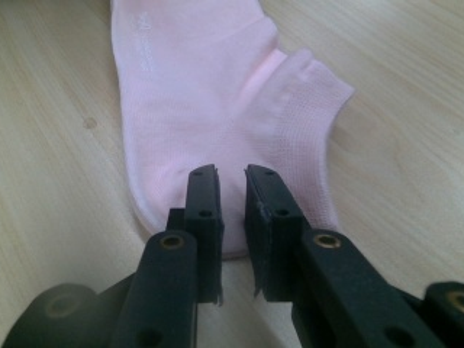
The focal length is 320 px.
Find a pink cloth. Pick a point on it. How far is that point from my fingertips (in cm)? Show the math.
Where the fingertips would meet: pixel (228, 198), depth ≈ 11.2 cm
Pink cloth: pixel (231, 105), depth ≈ 13.4 cm
Ahead = object depth − fingertip depth = 13.4 − 11.2 = 2.2 cm
Right of the fingertips ≈ 0.3 cm
Down from the fingertips ≈ -3.8 cm
Distance = √(ahead² + right² + down²) = √(2.2² + 0.3² + (-3.8)²) = 4.4 cm
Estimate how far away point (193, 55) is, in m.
0.159
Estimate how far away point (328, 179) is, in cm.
11.5
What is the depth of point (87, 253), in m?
0.106
